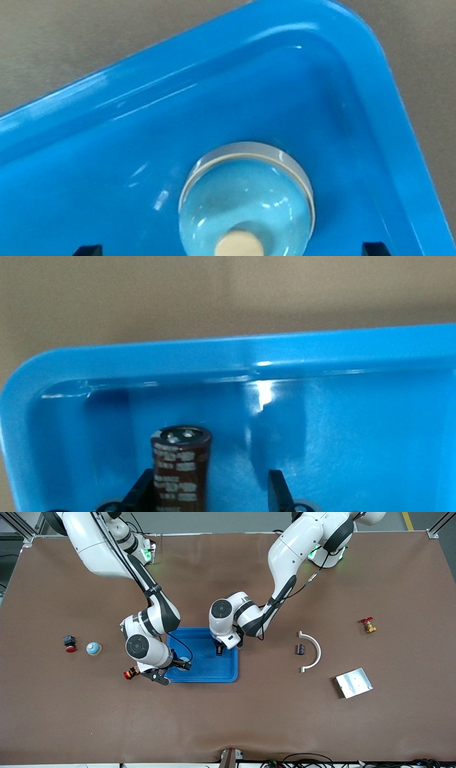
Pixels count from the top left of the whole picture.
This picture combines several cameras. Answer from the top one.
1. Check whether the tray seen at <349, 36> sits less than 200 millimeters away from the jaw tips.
yes
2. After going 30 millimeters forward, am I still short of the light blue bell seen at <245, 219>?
no
